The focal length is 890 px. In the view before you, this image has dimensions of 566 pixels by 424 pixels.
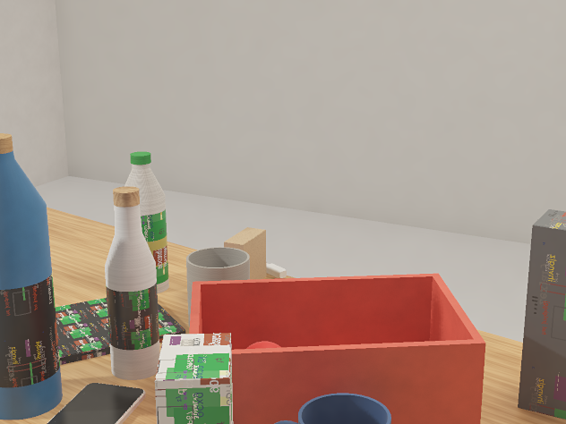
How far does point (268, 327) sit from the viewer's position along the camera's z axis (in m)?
1.08

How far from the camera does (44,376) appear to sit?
3.277 ft

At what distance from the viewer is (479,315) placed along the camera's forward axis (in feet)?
9.16

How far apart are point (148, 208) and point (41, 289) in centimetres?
34.8

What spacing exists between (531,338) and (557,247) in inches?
4.42

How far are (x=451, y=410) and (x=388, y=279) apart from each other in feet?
0.68

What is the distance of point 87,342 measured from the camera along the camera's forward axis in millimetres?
1162

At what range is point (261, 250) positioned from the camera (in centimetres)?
138.3

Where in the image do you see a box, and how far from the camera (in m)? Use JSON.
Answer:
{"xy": [561, 312], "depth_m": 0.951}

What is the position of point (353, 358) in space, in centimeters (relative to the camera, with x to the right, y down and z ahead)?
(7.1, 14.7, 88.9)

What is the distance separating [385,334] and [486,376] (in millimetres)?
134

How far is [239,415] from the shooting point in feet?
2.95

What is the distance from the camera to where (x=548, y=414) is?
990mm

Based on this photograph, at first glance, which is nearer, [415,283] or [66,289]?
[415,283]

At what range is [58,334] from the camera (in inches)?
46.70

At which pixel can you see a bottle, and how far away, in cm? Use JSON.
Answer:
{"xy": [132, 292], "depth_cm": 105.0}

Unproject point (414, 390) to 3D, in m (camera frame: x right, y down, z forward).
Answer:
(0.134, 0.183, 0.905)

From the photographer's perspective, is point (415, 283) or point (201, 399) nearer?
point (201, 399)

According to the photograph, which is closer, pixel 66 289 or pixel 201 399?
pixel 201 399
